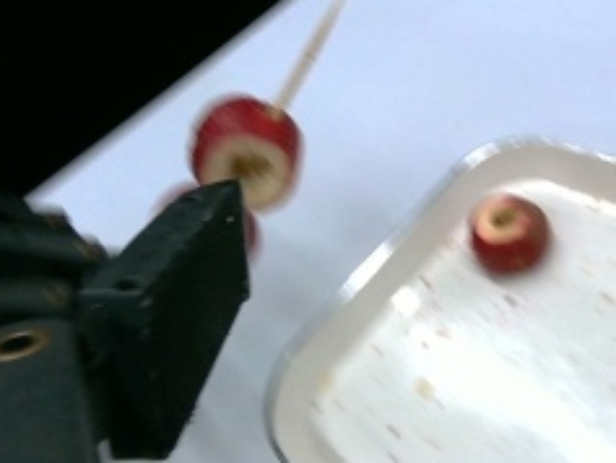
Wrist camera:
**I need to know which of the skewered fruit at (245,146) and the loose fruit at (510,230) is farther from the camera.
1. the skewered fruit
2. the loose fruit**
2

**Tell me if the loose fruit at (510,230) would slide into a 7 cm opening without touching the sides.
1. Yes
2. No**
1

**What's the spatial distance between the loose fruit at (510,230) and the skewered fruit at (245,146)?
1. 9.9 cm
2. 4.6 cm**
1

